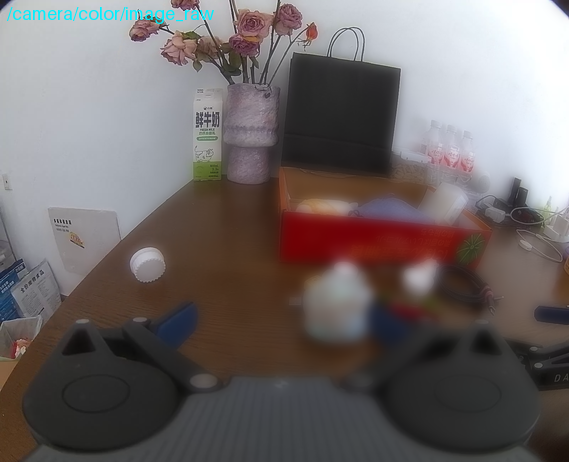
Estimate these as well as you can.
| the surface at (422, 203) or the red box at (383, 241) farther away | The surface at (422, 203). |
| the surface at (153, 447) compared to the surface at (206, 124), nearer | The surface at (153, 447). |
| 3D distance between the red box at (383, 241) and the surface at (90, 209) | 98.2 cm. |
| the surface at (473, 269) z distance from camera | 34.9 cm. |
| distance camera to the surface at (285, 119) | 61.4 cm. |
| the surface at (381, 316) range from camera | 11.7 cm. |
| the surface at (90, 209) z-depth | 80.2 cm. |
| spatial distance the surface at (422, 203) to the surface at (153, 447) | 60.2 cm. |
